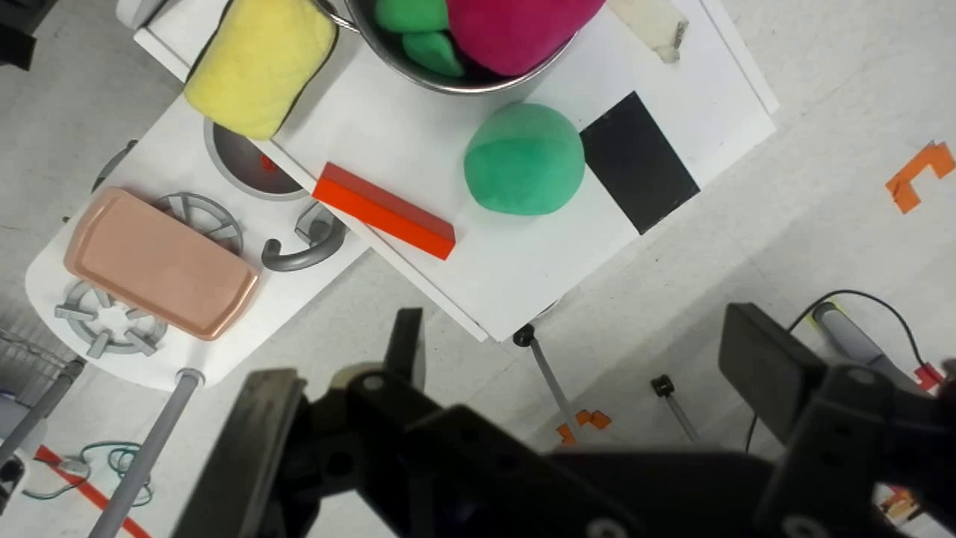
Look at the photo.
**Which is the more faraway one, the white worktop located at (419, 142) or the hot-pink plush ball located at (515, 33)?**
The white worktop.

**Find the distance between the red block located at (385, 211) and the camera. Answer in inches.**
12.8 in.

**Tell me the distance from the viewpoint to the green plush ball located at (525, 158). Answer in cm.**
28.9 cm.

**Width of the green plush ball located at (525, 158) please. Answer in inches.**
2.6 in.

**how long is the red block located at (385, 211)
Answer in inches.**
3.5 in.

